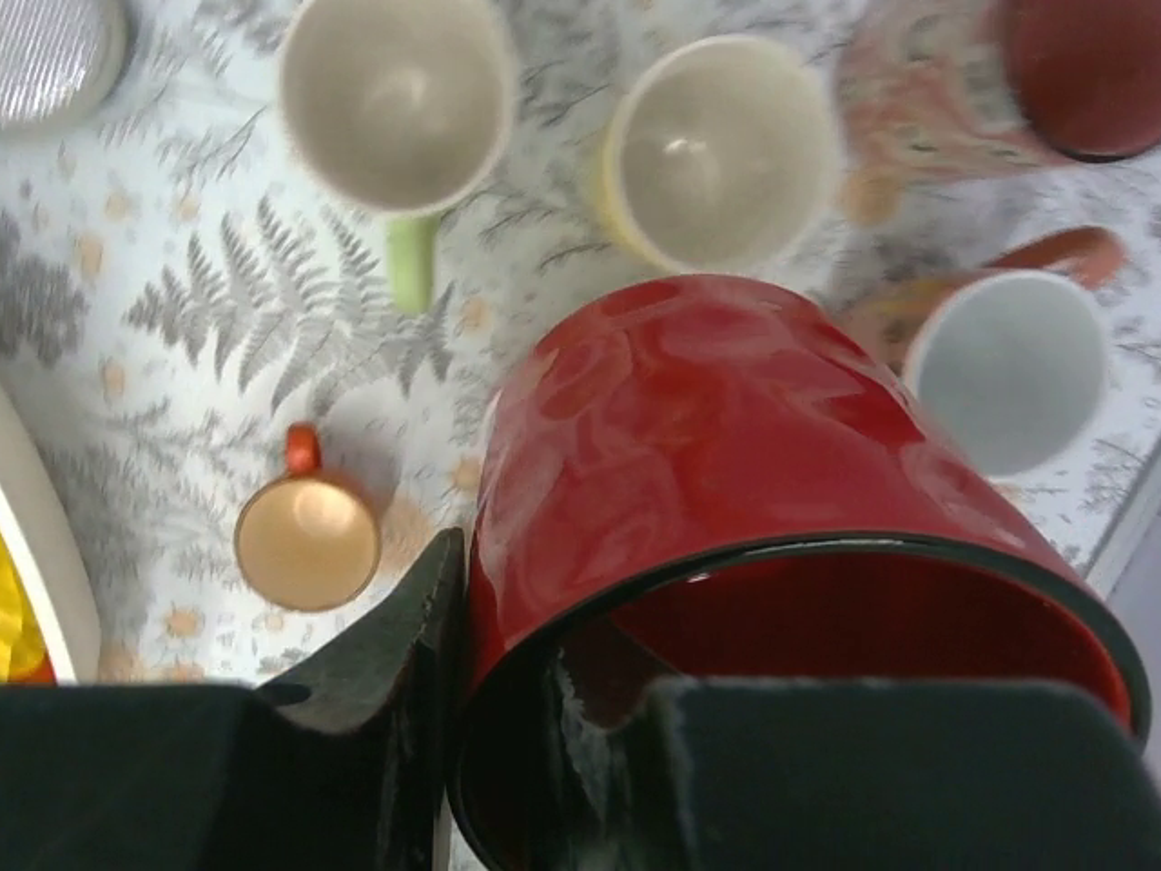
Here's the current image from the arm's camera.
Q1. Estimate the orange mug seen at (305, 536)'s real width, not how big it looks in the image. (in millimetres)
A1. 62

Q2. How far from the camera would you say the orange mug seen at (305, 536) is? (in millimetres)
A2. 348

